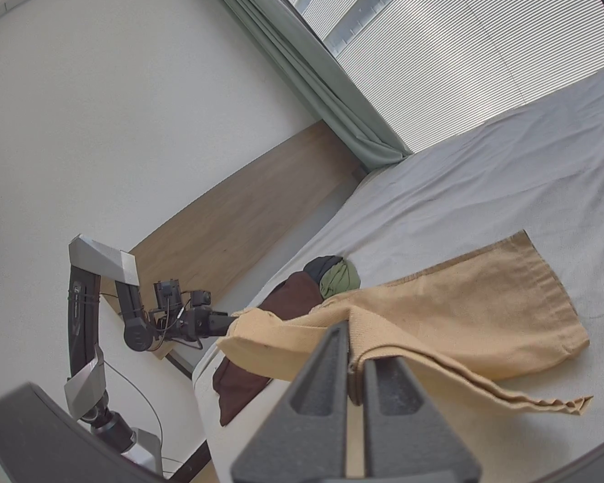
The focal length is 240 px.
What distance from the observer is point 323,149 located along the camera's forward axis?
136.2cm

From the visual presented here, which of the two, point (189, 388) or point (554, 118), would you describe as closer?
point (554, 118)

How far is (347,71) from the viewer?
44.71 inches

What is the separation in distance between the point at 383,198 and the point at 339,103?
685 mm

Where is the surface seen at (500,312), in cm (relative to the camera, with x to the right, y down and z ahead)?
(24.4, 10.3, 23.2)

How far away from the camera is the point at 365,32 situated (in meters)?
0.921

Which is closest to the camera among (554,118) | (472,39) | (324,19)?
(554,118)

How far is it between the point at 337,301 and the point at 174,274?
2.434 feet

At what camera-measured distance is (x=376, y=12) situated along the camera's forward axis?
2.661 ft

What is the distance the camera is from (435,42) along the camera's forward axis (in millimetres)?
735

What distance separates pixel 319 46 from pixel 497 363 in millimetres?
1467

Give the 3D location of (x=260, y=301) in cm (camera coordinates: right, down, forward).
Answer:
(-15.7, 22.7, 90.6)

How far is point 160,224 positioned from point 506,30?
173.1 centimetres

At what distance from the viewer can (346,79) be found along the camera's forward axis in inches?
42.30

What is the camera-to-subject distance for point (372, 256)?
0.623 metres

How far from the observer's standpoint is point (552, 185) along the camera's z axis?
277 mm

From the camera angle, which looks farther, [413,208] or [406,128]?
[406,128]

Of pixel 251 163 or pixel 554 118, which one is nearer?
pixel 554 118

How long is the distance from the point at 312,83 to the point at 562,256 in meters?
1.376

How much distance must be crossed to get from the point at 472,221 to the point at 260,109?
4.129ft

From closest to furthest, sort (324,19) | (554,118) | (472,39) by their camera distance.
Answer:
(554,118)
(472,39)
(324,19)

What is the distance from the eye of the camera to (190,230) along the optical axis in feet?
3.331

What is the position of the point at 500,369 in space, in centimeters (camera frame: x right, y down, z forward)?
(19.2, 14.3, 17.7)
